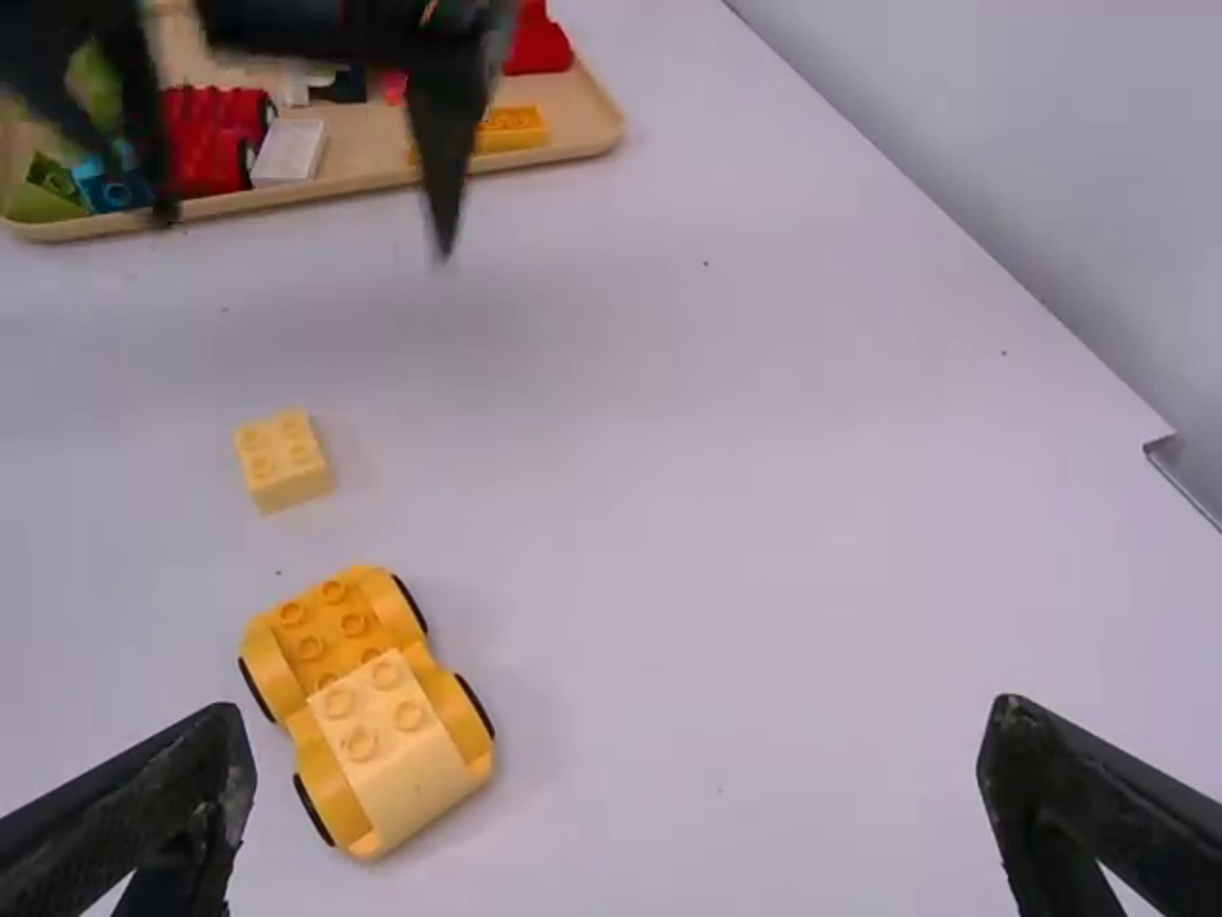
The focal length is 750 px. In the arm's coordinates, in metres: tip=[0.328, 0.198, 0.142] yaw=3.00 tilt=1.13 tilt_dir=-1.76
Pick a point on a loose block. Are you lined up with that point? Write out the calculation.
Loose block: pixel (285, 461)
Going straight down, the gripper lands: below the image
Gap right in the image ≈ -0.126 m
Gap up in the image ≈ 0.166 m
Image right, in the arm's axes = (cos(yaw), sin(yaw)) = (cos(3.00), sin(3.00)) = (-0.990, 0.141)
Image up, in the arm's axes = (-sin(yaw), cos(yaw)) = (-0.141, -0.990)
Move = gap right × image right + gap up × image up = -0.126 × (-0.990, 0.141) + 0.166 × (-0.141, -0.990) = (0.101, -0.182) m
Goal = tip + move = (0.328, 0.198) + (0.101, -0.182) = (0.429, 0.016) m
Length of the move = √(0.101² + (-0.182)²) = 0.208 m
Lined up (within 0.02 m)? 0.208 ≥ 0.02, so no
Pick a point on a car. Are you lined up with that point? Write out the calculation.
Car: pixel (367, 709)
Going straight down, the gripper lands: below the image
Gap right in the image ≈ -0.067 m
Gap up in the image ≈ 0.055 m
Image right, in the arm's axes = (cos(yaw), sin(yaw)) = (cos(3.00), sin(3.00)) = (-0.990, 0.141)
Image up, in the arm's axes = (-sin(yaw), cos(yaw)) = (-0.141, -0.990)
Move = gap right × image right + gap up × image up = -0.067 × (-0.990, 0.141) + 0.055 × (-0.141, -0.990) = (0.059, -0.064) m
Goal = tip + move = (0.328, 0.198) + (0.059, -0.064) = (0.387, 0.134) m
Length of the move = √(0.059² + (-0.064)²) = 0.087 m
Lined up (within 0.02 m)? 0.087 ≥ 0.02, so no
